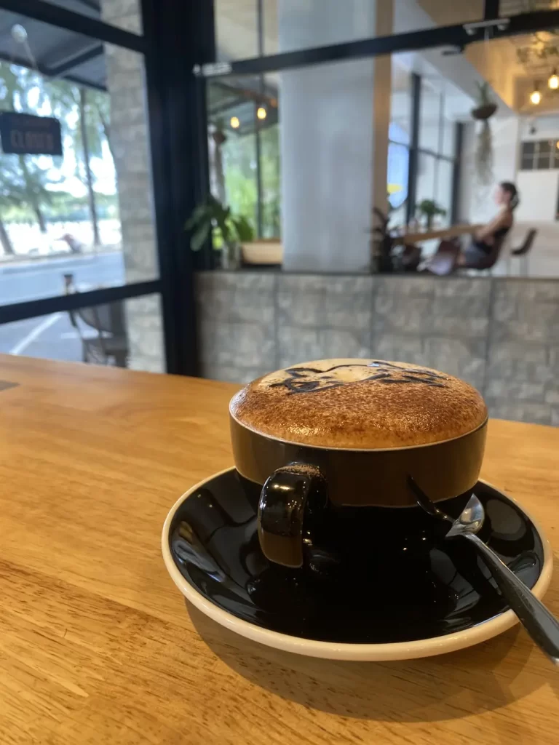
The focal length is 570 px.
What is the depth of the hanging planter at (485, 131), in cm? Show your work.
Edge pixels: (488, 85), (479, 180)
True span ≈ 35.6 cm
Span in the image = √((488 − 479)² + (180 − 85)²) = 95 px
Depth = focal length × true span ÷ span in the image = 570 × 35.6 ÷ 95 = 213.6 cm
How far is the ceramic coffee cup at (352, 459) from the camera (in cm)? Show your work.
Edge pixels: (232, 448), (485, 448)
True span ≈ 13.5 cm
Span in the image = 485 − 232 = 253 px
Depth = focal length × true span ÷ span in the image = 570 × 13.5 ÷ 253 = 30.4 cm
